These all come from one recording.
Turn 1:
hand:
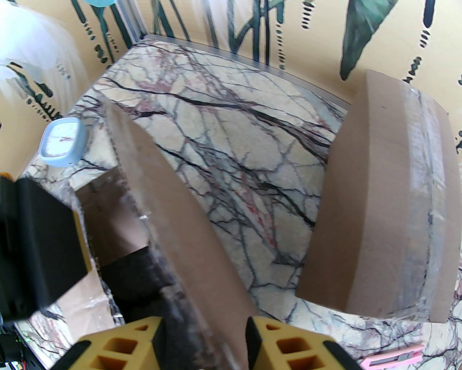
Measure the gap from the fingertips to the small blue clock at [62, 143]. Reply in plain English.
The Euclidean distance from the gripper fingertips to the small blue clock at [62, 143] is 41.5 cm.
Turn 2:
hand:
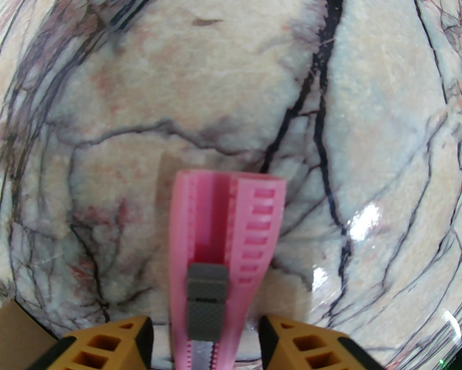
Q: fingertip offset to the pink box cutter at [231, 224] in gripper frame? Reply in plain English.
The move that takes the tool tip to the pink box cutter at [231, 224], in its own frame, is 0.4 cm right, 4.4 cm up and 0.1 cm back.
